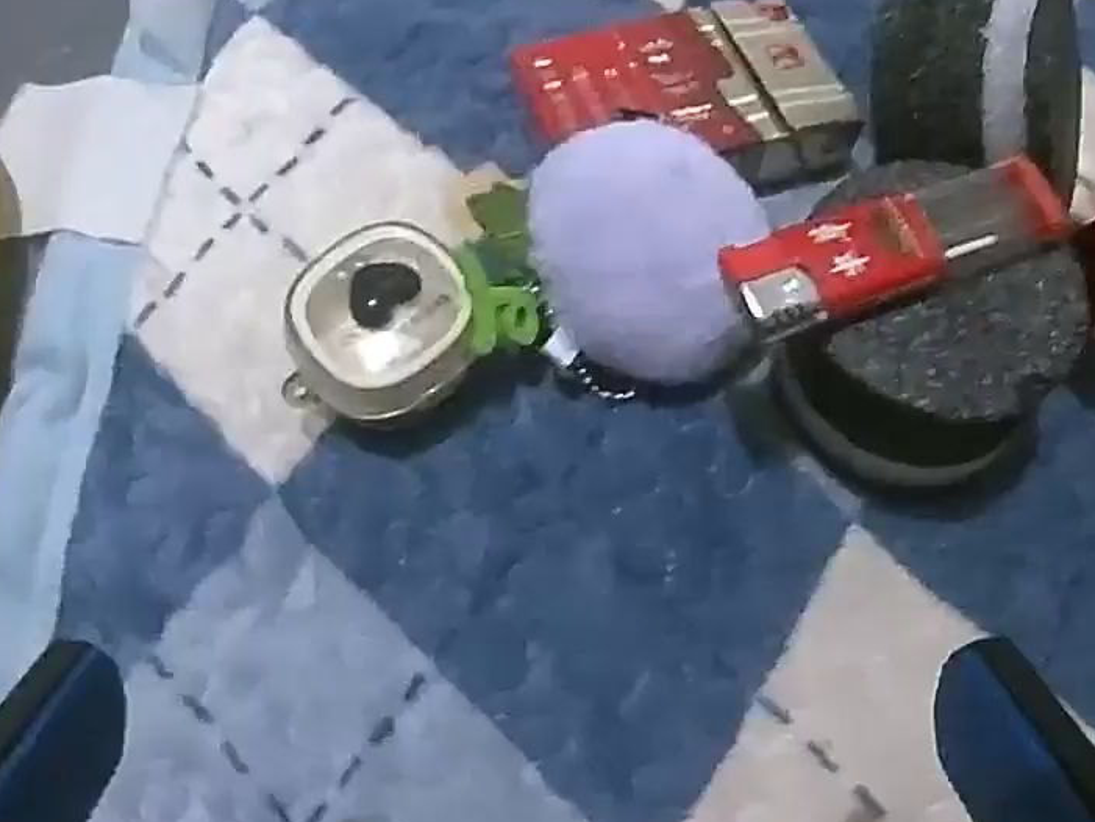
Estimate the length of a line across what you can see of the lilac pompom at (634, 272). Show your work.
Physical size ≈ 5.8 cm
Edges: (613, 368), (667, 127)
Size in the image = √((667 − 613)² + (368 − 127)²) = 247 px
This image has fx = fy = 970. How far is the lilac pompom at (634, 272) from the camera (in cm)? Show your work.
Distance = focal length × physical size ÷ size in the image = 970 × 5.8 ÷ 247 = 22.8 cm
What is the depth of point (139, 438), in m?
0.23
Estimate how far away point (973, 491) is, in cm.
21.8
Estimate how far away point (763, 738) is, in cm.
19.4
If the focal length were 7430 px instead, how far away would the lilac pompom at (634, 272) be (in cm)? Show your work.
Distance = focal length × physical size ÷ size in the image = 7430 × 5.8 ÷ 247 = 174.5 cm
